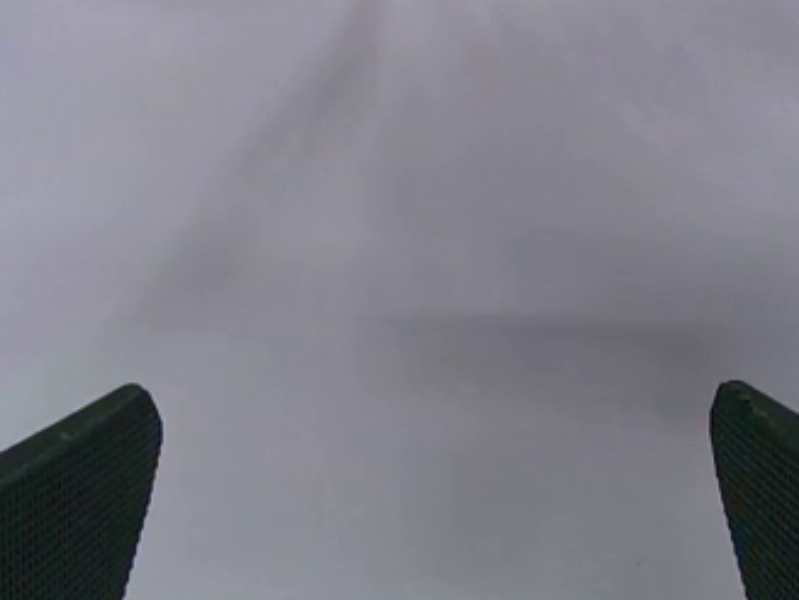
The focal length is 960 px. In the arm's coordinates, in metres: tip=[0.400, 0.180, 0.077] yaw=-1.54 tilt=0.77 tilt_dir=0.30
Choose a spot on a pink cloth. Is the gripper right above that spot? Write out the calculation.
Pink cloth: at (500, 69)
Where the gripper would land: (511, 332)
Gap right in the picture ≈ -0.001 m
Gap up in the picture ≈ 0.056 m
Picture right, in the arm's axes = (cos(yaw), sin(yaw)) = (cos(-1.54), sin(-1.54)) = (0.031, -1.000)
Picture up, in the arm's axes = (-sin(yaw), cos(yaw)) = (1.000, 0.031)
Move = gap right × picture right + gap up × picture up = -0.001 × (0.031, -1.000) + 0.056 × (1.000, 0.031) = (0.056, 0.003) m
New position = tip + move = (0.400, 0.180) + (0.056, 0.003) = (0.456, 0.183) m
Length of the move = √(0.056² + 0.003²) = 0.056 m
Lined up (within 0.02 m)? 0.056 ≥ 0.02, so no
